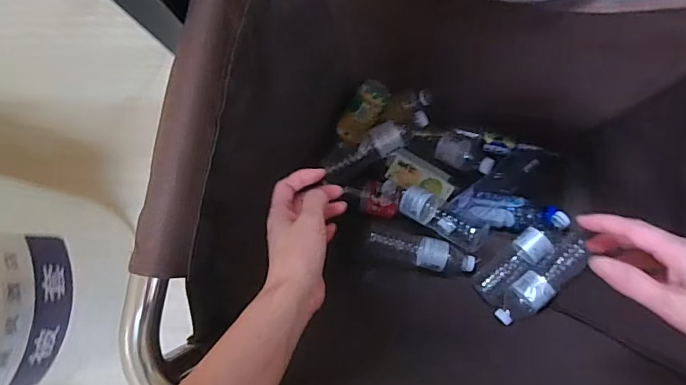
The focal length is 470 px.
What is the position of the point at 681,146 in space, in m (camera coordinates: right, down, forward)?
(0.472, -0.064, 0.659)

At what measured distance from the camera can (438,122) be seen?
1047 millimetres

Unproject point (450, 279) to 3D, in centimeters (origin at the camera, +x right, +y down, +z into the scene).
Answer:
(21.8, 17.7, 96.2)

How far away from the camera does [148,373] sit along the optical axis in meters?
0.383

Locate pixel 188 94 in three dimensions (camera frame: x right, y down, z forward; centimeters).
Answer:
(-13.2, -8.4, 40.5)

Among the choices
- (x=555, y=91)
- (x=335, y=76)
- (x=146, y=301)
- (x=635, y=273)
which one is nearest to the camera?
(x=635, y=273)

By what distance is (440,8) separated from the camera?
0.944 metres

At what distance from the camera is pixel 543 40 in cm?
91.0

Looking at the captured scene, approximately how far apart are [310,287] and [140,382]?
15.8cm

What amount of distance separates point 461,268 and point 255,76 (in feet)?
2.012

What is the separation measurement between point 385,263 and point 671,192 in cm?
53.5

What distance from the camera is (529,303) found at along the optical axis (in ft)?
2.854

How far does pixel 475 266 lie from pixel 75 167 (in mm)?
1031

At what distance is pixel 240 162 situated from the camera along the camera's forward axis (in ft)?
1.733

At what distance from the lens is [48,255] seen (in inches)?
33.40

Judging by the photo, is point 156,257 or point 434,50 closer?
point 156,257

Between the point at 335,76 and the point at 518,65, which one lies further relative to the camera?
the point at 518,65

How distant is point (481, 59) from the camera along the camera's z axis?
3.213ft

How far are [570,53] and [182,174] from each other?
78.8 cm

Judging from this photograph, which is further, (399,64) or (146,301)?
(399,64)

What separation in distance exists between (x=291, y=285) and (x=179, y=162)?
0.145 m

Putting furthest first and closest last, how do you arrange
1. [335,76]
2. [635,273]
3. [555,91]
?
[555,91] → [335,76] → [635,273]

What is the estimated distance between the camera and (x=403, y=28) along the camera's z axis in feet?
3.178
